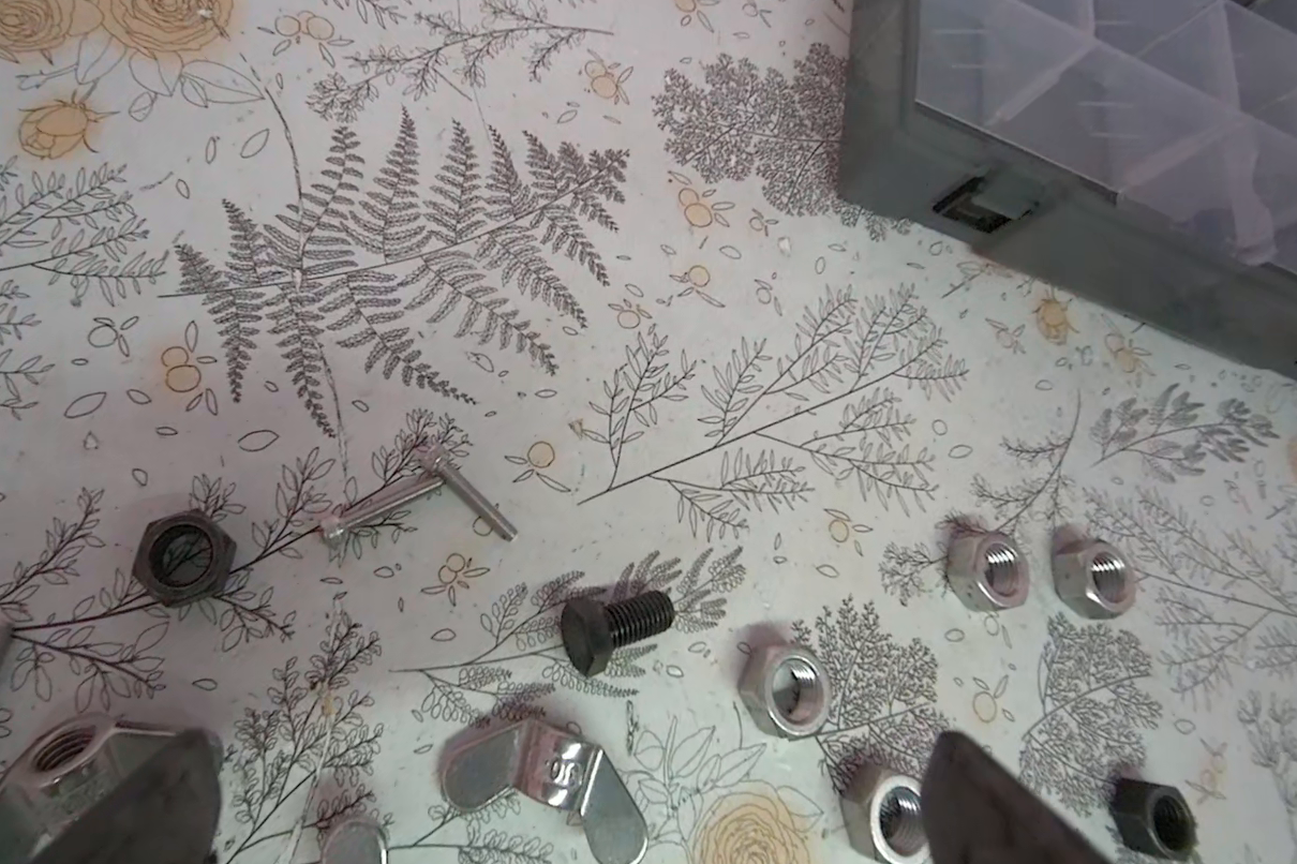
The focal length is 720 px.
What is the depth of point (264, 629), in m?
0.19
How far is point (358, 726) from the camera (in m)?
0.19
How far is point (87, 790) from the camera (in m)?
0.16
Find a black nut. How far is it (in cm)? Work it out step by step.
Location: (1151, 816)
Opposite edges: (1111, 811), (1195, 828)
Apparent span = sqrt((1195 - 1111)^2 + (828 - 811)^2) = 86 px
True span ≈ 2.8 cm
Distance from the camera = focal length * true span / apparent span = 720 * 2.8 / 86 = 23.4 cm
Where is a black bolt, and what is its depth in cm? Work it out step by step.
Location: (600, 628)
Opposite edges: (562, 638), (666, 629)
Apparent span = sqrt((666 - 562)^2 + (638 - 629)^2) = 104 px
True span ≈ 3.1 cm
Distance from the camera = focal length * true span / apparent span = 720 * 3.1 / 104 = 21.5 cm
